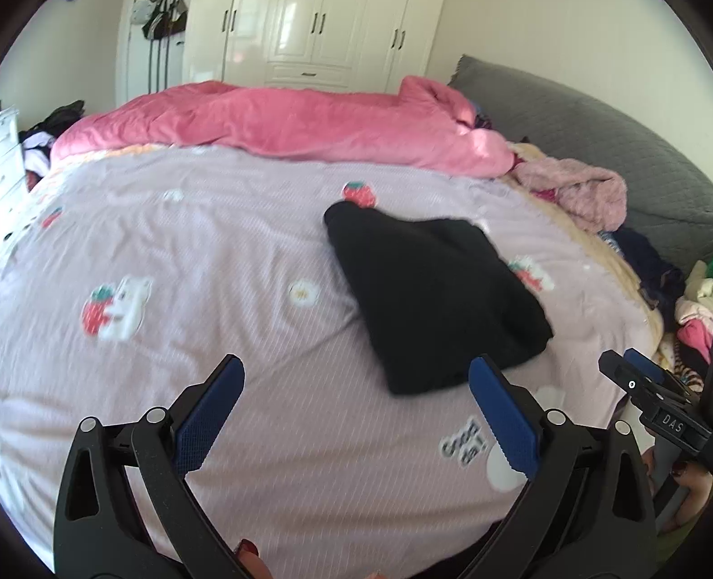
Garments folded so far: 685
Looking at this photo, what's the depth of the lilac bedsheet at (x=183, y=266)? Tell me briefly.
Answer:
274 millimeters, roughly.
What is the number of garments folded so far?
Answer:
685 garments
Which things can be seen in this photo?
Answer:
A bed with a printed sheet, a folded black cloth item, a pink duvet, a grey headboard, white cabinets, piles of clothes and black grippers with blue pads are in view.
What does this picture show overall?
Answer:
It shows a bedroom seen from above a bed, with black and blue gripper jaws in the foreground and a folded black cloth item lying on the pale sheet.
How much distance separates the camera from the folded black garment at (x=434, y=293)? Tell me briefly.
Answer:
Maybe 238 millimeters.
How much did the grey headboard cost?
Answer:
The photo can't tell us what the headboard cost.
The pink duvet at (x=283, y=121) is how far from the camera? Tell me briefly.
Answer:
503 millimeters.
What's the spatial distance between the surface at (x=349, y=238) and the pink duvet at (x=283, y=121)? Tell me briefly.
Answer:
approx 396 millimeters
